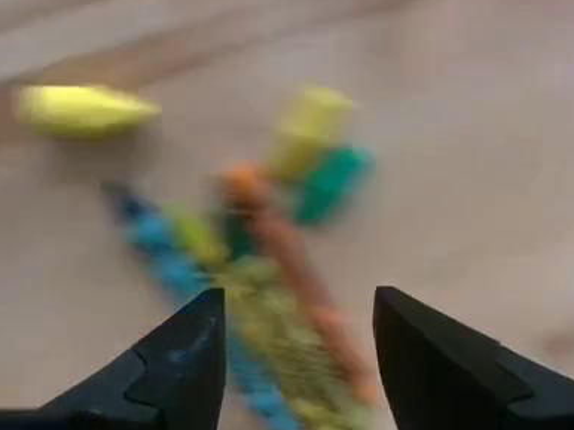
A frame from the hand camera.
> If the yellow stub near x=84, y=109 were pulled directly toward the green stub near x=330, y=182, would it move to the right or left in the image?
right
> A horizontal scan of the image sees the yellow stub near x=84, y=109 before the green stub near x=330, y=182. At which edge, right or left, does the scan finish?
right
